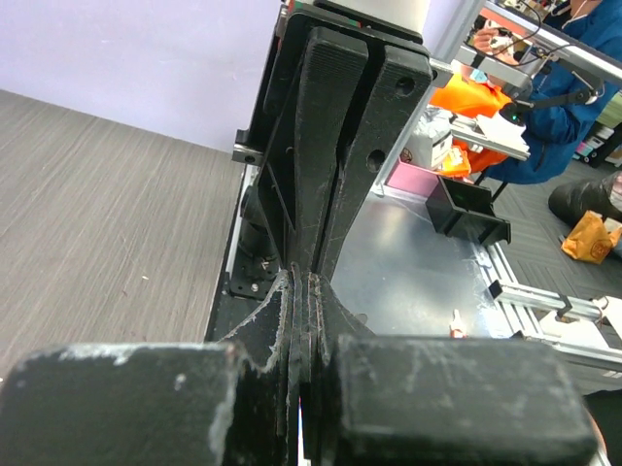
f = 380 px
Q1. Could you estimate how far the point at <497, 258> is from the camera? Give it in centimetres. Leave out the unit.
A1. 82.0

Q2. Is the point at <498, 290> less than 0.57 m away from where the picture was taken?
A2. no

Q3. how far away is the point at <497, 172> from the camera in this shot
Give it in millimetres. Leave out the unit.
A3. 1478

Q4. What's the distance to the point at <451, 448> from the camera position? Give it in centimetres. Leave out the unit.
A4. 2.9

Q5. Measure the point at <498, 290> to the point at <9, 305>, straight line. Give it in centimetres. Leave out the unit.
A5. 75.4

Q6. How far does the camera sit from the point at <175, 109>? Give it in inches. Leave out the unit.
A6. 29.4

